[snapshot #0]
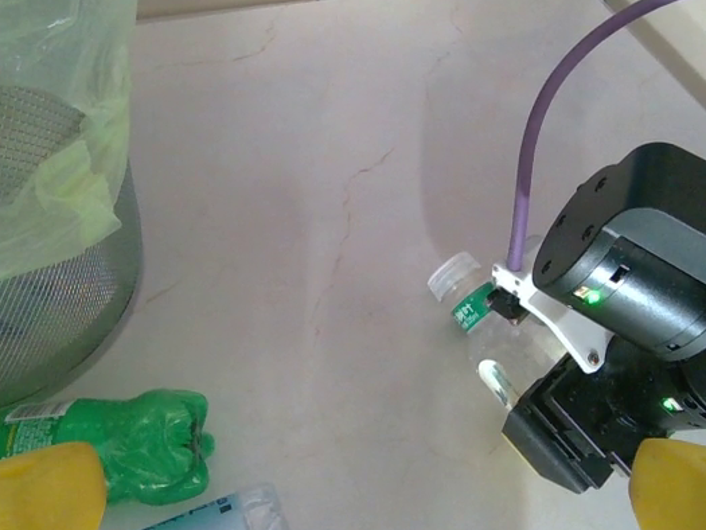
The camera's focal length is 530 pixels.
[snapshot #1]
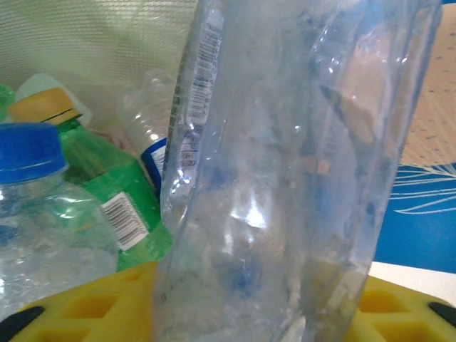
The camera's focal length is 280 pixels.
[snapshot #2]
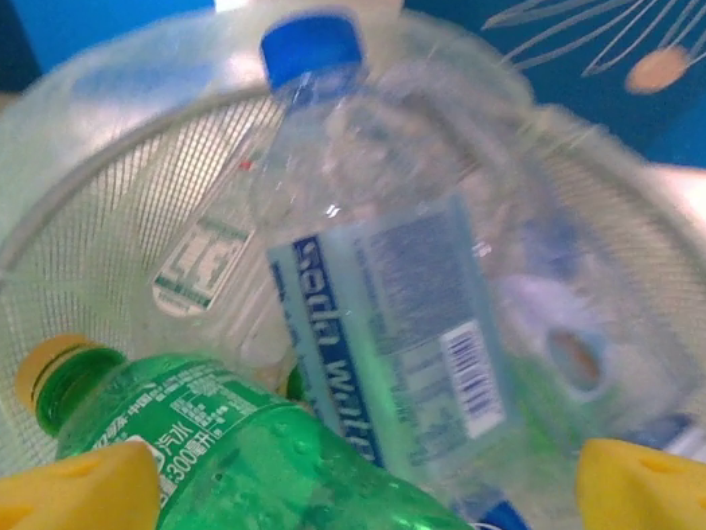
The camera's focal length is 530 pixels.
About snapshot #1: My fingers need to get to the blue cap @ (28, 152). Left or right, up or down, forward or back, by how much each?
7.5 centimetres left, 3.4 centimetres up, 2.5 centimetres forward
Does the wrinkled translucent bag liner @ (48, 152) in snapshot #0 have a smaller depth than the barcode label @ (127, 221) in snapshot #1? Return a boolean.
False
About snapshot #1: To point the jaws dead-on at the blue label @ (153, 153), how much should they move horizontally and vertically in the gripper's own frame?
4.7 centimetres left, 0.8 centimetres up
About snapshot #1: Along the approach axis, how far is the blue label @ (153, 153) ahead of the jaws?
8.7 centimetres
